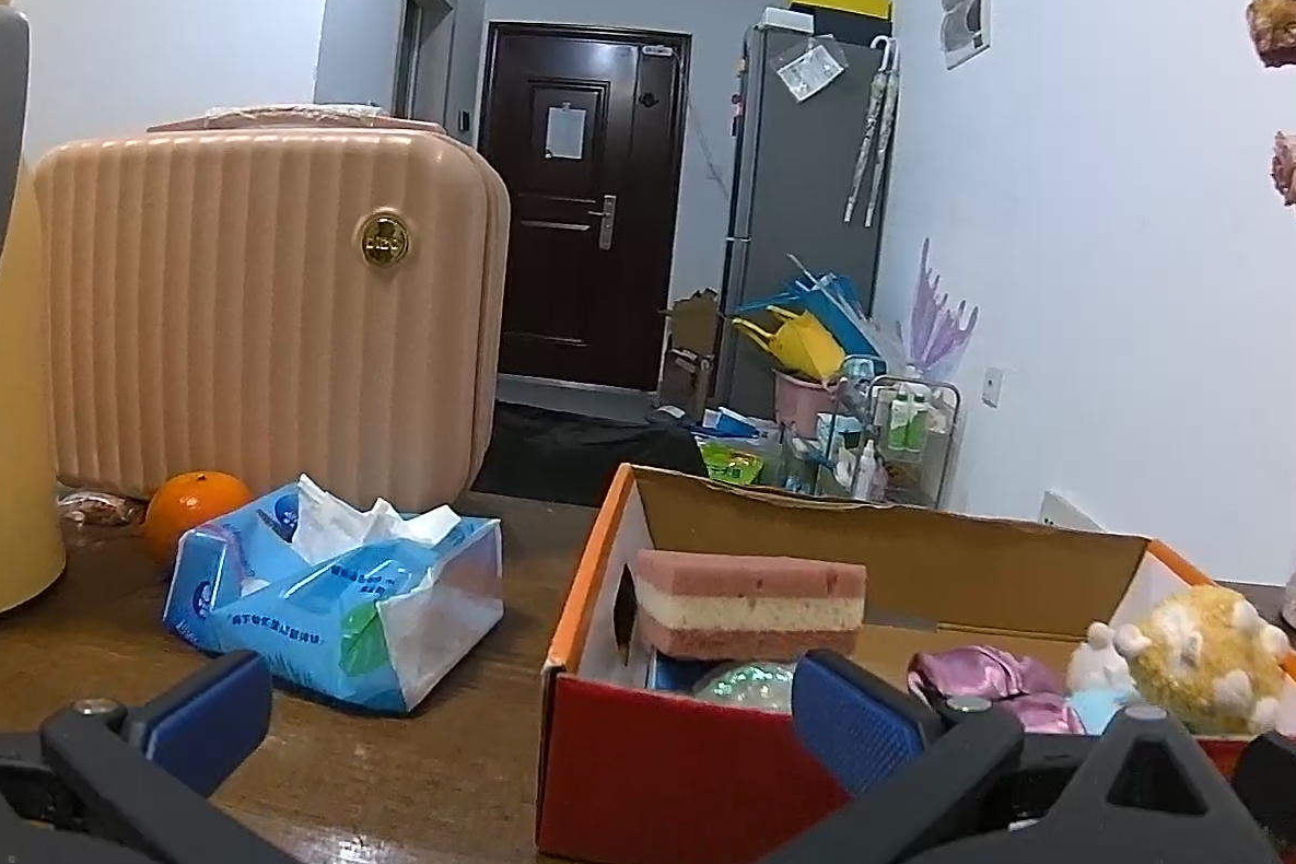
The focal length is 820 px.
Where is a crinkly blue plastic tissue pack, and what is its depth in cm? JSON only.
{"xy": [331, 602], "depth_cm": 31.6}
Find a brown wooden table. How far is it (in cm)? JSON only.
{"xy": [362, 774], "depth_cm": 27.3}
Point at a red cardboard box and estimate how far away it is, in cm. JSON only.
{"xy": [649, 774], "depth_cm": 22.3}
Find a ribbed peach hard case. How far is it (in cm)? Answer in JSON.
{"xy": [265, 305], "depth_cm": 42.6}
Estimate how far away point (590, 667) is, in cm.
25.5
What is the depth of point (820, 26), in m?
2.64
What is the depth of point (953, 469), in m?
1.87
